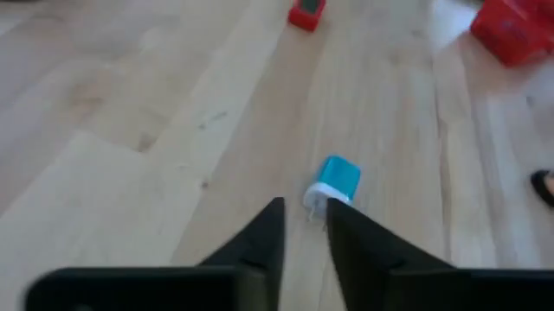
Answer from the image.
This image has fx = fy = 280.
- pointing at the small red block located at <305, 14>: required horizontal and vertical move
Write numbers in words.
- two centimetres to the right and ten centimetres up
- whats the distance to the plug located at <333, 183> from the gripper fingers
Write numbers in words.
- eight centimetres
